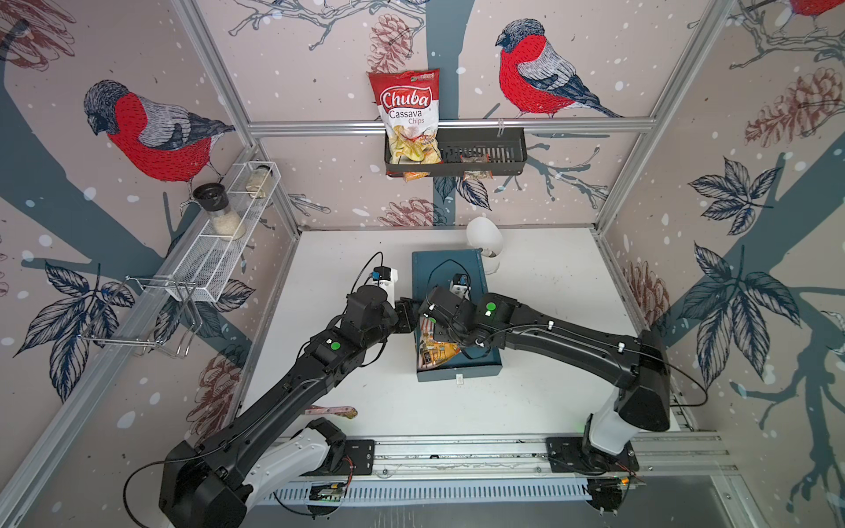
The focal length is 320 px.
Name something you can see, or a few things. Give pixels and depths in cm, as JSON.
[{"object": "black-lidded spice jar", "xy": [227, 224], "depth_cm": 74.1}, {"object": "aluminium base rail", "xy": [505, 451], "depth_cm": 75.7}, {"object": "small jar on shelf", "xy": [256, 187], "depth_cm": 84.3}, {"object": "red Chuba cassava chips bag", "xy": [409, 99], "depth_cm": 82.2}]
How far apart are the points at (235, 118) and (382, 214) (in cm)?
53.9
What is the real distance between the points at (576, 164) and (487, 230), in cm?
40.3
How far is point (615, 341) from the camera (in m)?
0.454
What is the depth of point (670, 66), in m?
0.846
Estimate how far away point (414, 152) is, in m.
0.869
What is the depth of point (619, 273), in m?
1.148
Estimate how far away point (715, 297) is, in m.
0.773
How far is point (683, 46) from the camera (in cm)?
81.1
